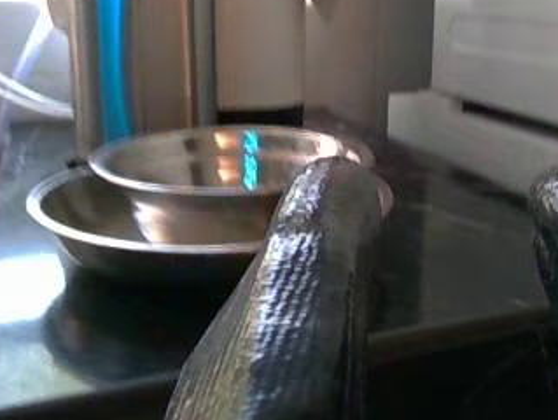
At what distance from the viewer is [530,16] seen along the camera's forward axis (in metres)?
0.535

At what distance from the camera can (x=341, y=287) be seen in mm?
69

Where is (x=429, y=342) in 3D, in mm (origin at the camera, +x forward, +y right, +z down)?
(304, 65, 57)

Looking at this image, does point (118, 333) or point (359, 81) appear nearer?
point (118, 333)

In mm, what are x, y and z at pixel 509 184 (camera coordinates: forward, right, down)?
(582, 198, -22)

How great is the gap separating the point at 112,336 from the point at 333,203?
243 mm

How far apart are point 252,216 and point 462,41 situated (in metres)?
0.397

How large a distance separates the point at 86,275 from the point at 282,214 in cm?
29.7

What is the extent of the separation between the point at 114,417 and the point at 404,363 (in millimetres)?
117

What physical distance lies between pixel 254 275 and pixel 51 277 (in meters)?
0.312

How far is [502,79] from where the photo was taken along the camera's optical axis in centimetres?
58.5

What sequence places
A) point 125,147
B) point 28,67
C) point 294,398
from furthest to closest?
point 28,67 → point 125,147 → point 294,398

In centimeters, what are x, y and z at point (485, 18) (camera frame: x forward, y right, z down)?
(60.0, 18.5, -17.2)

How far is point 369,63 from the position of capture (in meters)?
0.849

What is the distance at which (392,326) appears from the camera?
308 millimetres

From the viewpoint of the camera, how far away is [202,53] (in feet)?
1.753

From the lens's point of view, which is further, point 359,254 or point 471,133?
point 471,133

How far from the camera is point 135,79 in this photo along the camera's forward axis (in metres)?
0.529

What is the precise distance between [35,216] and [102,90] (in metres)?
0.207

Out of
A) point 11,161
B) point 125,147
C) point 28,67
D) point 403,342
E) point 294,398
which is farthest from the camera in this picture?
point 28,67

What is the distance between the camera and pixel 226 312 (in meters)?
0.071

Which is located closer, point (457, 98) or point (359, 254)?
point (359, 254)

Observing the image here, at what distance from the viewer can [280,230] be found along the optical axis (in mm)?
80
